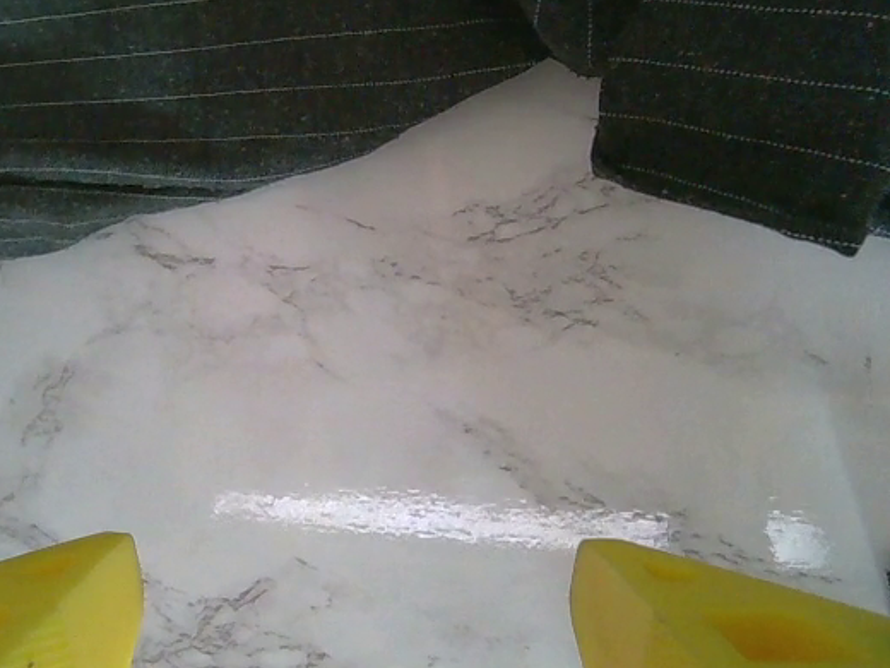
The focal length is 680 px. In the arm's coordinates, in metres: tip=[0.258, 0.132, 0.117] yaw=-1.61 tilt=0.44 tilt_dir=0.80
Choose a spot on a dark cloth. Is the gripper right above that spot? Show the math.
Dark cloth: pixel (38, 69)
Where the gripper would land: (481, 386)
Offset right in the picture ≈ -0.128 m
Offset up in the picture ≈ 0.092 m
Picture right, in the arm's axes = (cos(yaw), sin(yaw)) = (cos(-1.61), sin(-1.61)) = (-0.039, -0.999)
Picture up, in the arm's axes = (-sin(yaw), cos(yaw)) = (0.999, -0.039)
Move = offset right · picture right + offset up · picture up = -0.128 · (-0.039, -0.999) + 0.092 · (0.999, -0.039) = (0.097, 0.124) m
Target = tip + move = (0.258, 0.132) + (0.097, 0.124) = (0.355, 0.256) m
Length of the move = √(0.097² + 0.124²) = 0.157 m
Lined up (within 0.02 m)? 0.157 ≥ 0.02, so no
